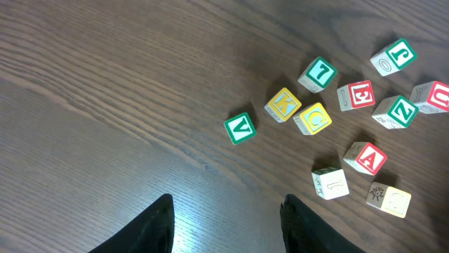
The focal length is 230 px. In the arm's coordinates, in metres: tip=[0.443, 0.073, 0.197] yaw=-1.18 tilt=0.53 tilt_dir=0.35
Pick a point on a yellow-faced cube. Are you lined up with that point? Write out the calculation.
Yellow-faced cube: at (312, 119)
Going straight down, the gripper lands at: (221, 164)
Gap right in the image ≈ 0.108 m
Gap up in the image ≈ 0.056 m
Image right, in the arm's axes = (cos(yaw), sin(yaw)) = (cos(-1.18), sin(-1.18)) = (0.381, -0.925)
Image up, in the arm's axes = (-sin(yaw), cos(yaw)) = (0.925, 0.381)
Move = gap right × image right + gap up × image up = 0.108 × (0.381, -0.925) + 0.056 × (0.925, 0.381) = (0.093, -0.079) m
Target = tip + move = (0.443, 0.073) + (0.093, -0.079) = (0.536, -0.006) m
Length of the move = √(0.093² + (-0.079)²) = 0.122 m
Lined up (within 0.02 m)? 0.122 ≥ 0.02, so no
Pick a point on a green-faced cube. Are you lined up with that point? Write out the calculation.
Green-faced cube: at (395, 112)
Going straight down, the gripper lands at: (221, 164)
Gap right in the image ≈ 0.209 m
Gap up in the image ≈ 0.066 m
Image right, in the arm's axes = (cos(yaw), sin(yaw)) = (cos(-1.18), sin(-1.18)) = (0.381, -0.925)
Image up, in the arm's axes = (-sin(yaw), cos(yaw)) = (0.925, 0.381)
Move = gap right × image right + gap up × image up = 0.209 × (0.381, -0.925) + 0.066 × (0.925, 0.381) = (0.141, -0.168) m
Target = tip + move = (0.443, 0.073) + (0.141, -0.168) = (0.584, -0.095) m
Length of the move = √(0.141² + (-0.168)²) = 0.219 m
Lined up (within 0.02 m)? 0.219 ≥ 0.02, so no
